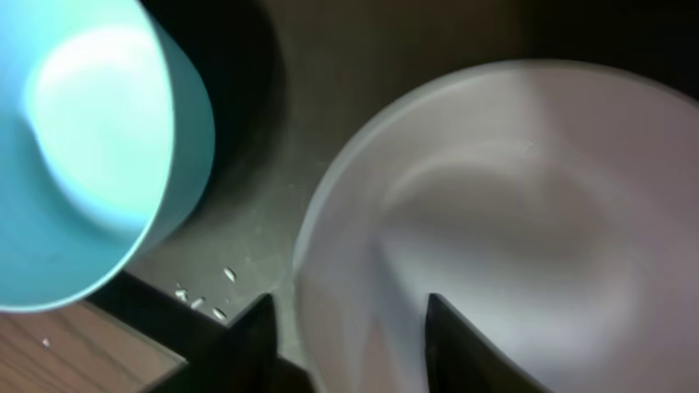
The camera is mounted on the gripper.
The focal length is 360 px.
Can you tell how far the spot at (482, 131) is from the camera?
About 13.1 cm.

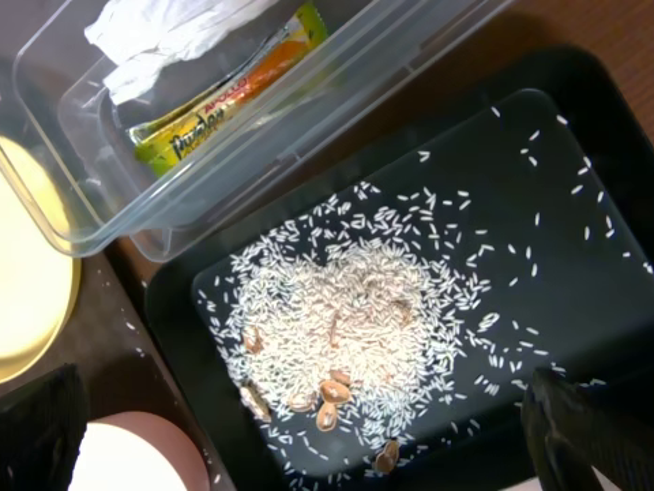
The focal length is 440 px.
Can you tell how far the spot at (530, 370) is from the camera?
About 25.7 cm.

